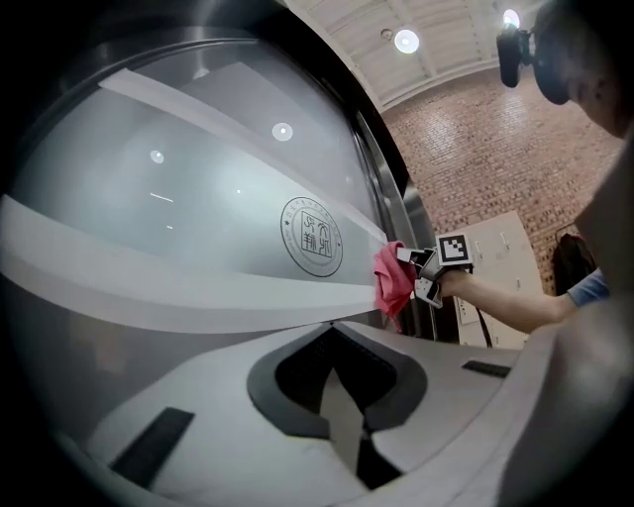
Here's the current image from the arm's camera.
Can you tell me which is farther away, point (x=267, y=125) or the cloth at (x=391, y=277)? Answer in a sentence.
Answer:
In this photo, of point (x=267, y=125) and the cloth at (x=391, y=277), the more distant one is the cloth at (x=391, y=277).
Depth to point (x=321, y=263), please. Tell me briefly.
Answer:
Point (x=321, y=263) is at a depth of 8.2 inches.
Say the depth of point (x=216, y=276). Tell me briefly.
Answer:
Point (x=216, y=276) appears at a camera distance of 4.1 inches.
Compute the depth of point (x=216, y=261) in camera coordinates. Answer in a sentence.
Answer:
Relative to the camera, point (x=216, y=261) sits at a depth of 4.2 inches.
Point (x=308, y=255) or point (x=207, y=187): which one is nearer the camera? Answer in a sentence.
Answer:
Looking at point (x=308, y=255) and point (x=207, y=187), what sits nearer the lens is point (x=207, y=187).
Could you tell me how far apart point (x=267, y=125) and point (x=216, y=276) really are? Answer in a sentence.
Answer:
Point (x=216, y=276) lies at a distance from point (x=267, y=125) of about 9.7 inches.
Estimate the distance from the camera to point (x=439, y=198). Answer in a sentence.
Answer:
By my estimate, point (x=439, y=198) is 65.3 inches from the camera.
